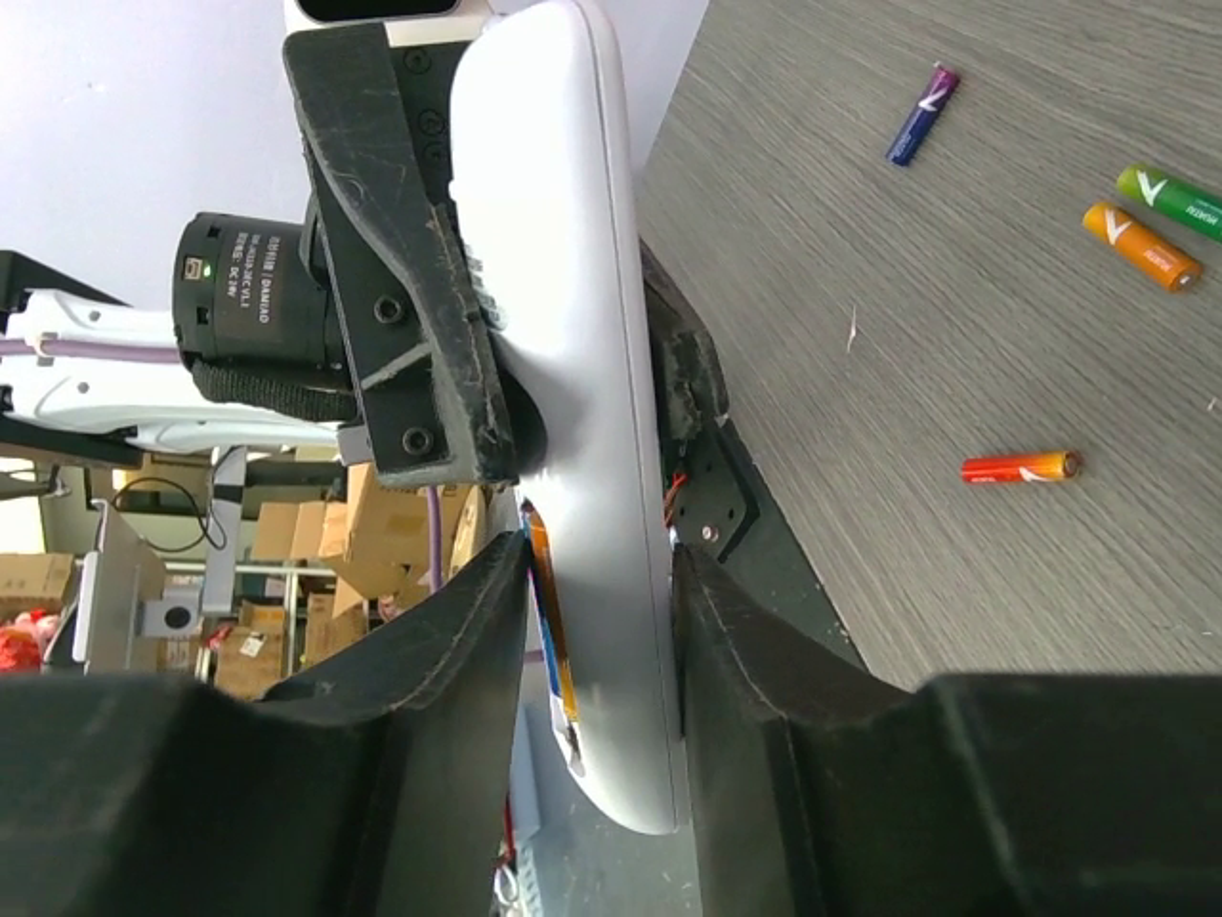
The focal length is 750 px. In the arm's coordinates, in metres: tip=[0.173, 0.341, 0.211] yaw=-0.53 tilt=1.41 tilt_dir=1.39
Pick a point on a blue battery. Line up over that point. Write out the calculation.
Blue battery: pixel (940, 90)
Going straight down, the gripper lands at: (1173, 602)
Error right in the picture ≈ -0.040 m
Error up in the picture ≈ 0.227 m
Picture right, in the arm's axes = (cos(yaw), sin(yaw)) = (cos(-0.53), sin(-0.53)) = (0.863, -0.506)
Picture up, in the arm's axes = (-sin(yaw), cos(yaw)) = (0.506, 0.863)
Move = error right * picture right + error up * picture up = -0.040 * (0.863, -0.506) + 0.227 * (0.506, 0.863) = (0.080, 0.216) m
New position = tip + move = (0.173, 0.341) + (0.080, 0.216) = (0.253, 0.557) m
Distance to move = sqrt(0.080^2 + 0.216^2) = 0.230 m
Lined up before the move (within 0.02 m)? 0.230 >= 0.02, so no
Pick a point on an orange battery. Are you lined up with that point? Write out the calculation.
Orange battery: pixel (1041, 467)
Going straight down, the gripper lands at: (1173, 602)
Error right in the picture ≈ -0.028 m
Error up in the picture ≈ 0.050 m
Picture right, in the arm's axes = (cos(yaw), sin(yaw)) = (cos(-0.53), sin(-0.53)) = (0.863, -0.506)
Picture up, in the arm's axes = (-sin(yaw), cos(yaw)) = (0.506, 0.863)
Move = error right * picture right + error up * picture up = -0.028 * (0.863, -0.506) + 0.050 * (0.506, 0.863) = (0.001, 0.057) m
New position = tip + move = (0.173, 0.341) + (0.001, 0.057) = (0.174, 0.398) m
Distance to move = sqrt(0.001^2 + 0.057^2) = 0.057 m
Lined up (within 0.02 m)? 0.057 >= 0.02, so no
